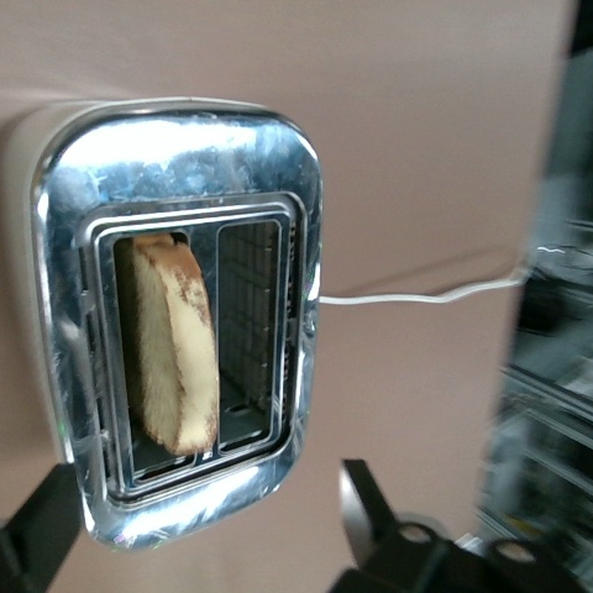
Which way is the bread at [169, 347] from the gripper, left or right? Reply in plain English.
For the bread at [169, 347], it's left.
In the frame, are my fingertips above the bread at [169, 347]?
No.
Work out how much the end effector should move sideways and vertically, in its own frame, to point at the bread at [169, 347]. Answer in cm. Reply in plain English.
Go 2.1cm to the left and 3.3cm up.
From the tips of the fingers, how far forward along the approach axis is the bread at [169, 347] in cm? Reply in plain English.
Approximately 4.7cm.
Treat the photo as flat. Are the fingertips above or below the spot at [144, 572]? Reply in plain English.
The fingertips appear above the spot at [144, 572] in the photo.
